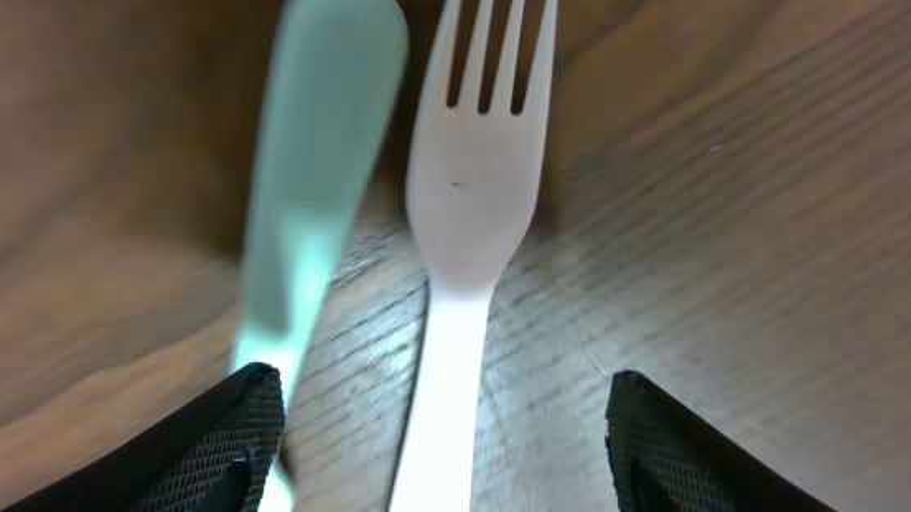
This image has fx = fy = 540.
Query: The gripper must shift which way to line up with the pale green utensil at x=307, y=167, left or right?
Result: From what I can see, left.
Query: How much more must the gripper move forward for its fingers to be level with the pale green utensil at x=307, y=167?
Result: 0.030 meters forward.
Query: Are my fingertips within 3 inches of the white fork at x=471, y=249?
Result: Yes
